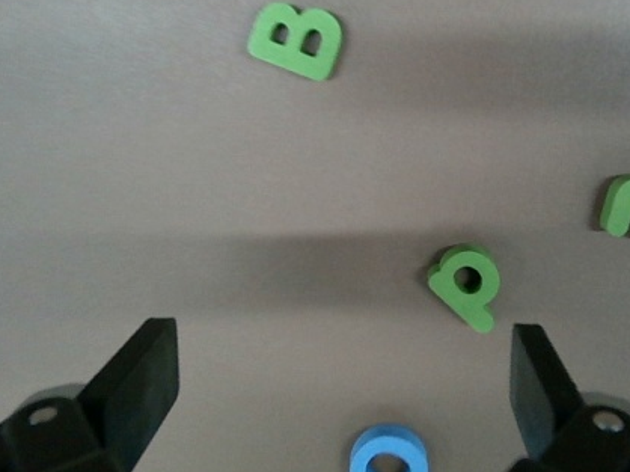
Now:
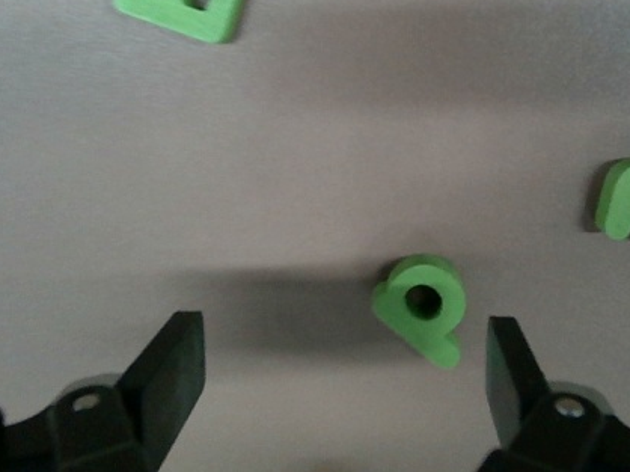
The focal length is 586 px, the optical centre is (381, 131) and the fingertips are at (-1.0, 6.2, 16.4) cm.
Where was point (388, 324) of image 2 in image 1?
[440, 296]
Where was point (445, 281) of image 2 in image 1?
[484, 264]
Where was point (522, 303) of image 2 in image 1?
[541, 285]
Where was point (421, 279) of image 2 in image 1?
[466, 262]
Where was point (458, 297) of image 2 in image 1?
[494, 277]
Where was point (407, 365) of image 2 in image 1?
[452, 329]
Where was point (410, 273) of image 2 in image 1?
[458, 257]
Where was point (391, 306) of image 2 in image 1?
[442, 282]
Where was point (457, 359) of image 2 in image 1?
[492, 325]
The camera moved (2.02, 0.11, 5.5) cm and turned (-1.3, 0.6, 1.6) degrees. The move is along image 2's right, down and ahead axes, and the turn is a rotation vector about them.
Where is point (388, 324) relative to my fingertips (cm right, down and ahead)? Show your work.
Match in image 1: (440, 296)
Lens distortion: small
Corrected for the turn = (440, 296) rotated by (1.3, -0.6, -1.6) degrees = (438, 280)
Disparity in x = 438 - 388 = 50 px
Pixels from centre = 438 - 381 = 57 px
Depth = (focal length * move right - pixels from centre * move ahead) / disparity = (586 * 2.02 - 57 * 5.5) / 50 = (1183.72 - 313.5) / 50 = 870.22 / 50 = 17.4 cm
Right of the camera = (x - centre x) * depth / focal length = (388 - 381) * 17.4 / 586 = 0.2 cm
Down from the camera = (y - centre y) * depth / focal length = (324 - 131) * 17.4 / 586 = 5.7 cm
Offset = (right, down, depth) - fingertips = (0.2, 5.7, 17.4) - (-1.0, 6.2, 16.4) = (1.2, -0.5, 1.0) cm
Between the fingers? maybe
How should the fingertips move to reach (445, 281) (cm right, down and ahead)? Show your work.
Match in image 1: (484, 264)
Lens distortion: small
Corrected for the turn = (484, 264) rotated by (1.3, -0.6, -1.6) degrees = (481, 247)
Disparity in x = 481 - 445 = 36 px
Pixels from centre = 481 - 381 = 100 px
Depth = (focal length * move right - pixels from centre * move ahead) / disparity = (586 * 2.02 - 100 * 5.5) / 36 = (1183.72 - 550) / 36 = 633.72 / 36 = 17.6 cm
Right of the camera = (x - centre x) * depth / focal length = (445 - 381) * 17.6 / 586 = 1.9 cm
Down from the camera = (y - centre y) * depth / focal length = (281 - 131) * 17.6 / 586 = 4.5 cm
Offset = (right, down, depth) - fingertips = (1.9, 4.5, 17.6) - (-1.0, 6.2, 16.4) = (2.9, -1.7, 1.2) cm
Between the fingers? maybe
